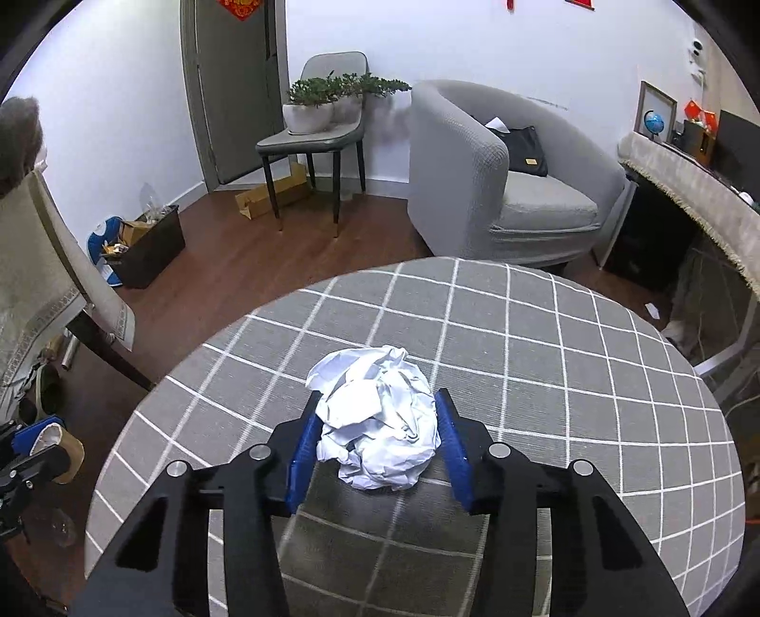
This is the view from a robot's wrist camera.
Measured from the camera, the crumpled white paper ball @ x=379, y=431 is 0.095m away.
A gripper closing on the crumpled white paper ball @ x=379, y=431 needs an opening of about 0.042m.
